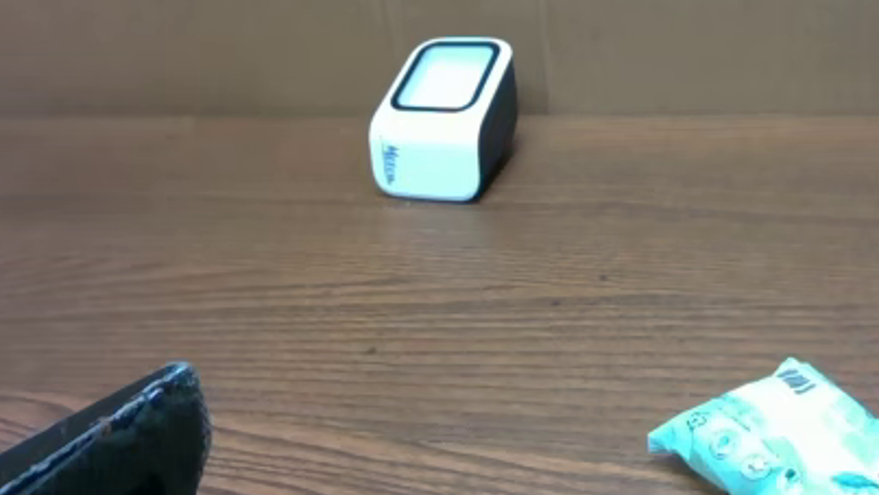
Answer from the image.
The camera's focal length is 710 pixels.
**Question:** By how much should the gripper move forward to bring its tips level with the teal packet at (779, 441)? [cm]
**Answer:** Around 12.2 cm to go.

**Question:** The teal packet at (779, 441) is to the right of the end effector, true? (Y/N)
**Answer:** Y

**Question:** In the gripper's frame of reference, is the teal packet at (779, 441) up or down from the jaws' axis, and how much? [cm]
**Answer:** Move 13.8 cm down.

